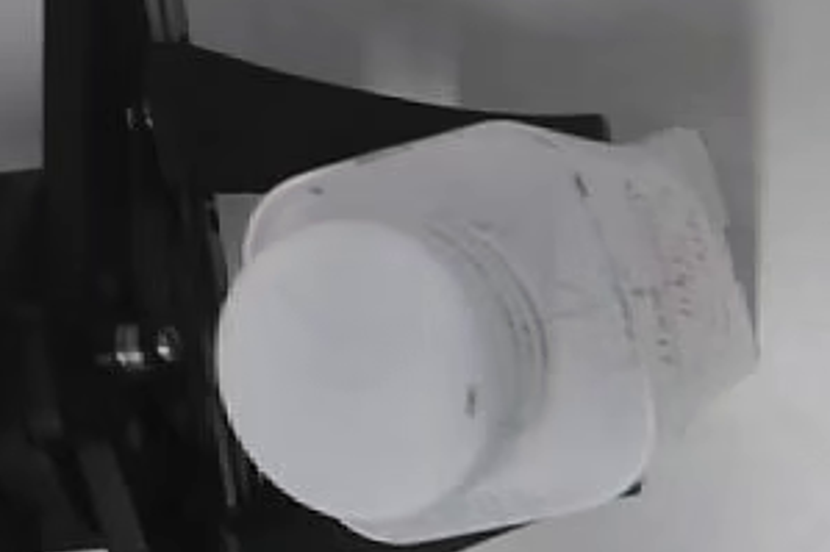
Quick one: depth of the cap located at (x=367, y=378) (cm)? Roughly 16.8 cm
How wide is the cap located at (x=367, y=378), so I know how far to open the claw (cm)? Roughly 3.8 cm
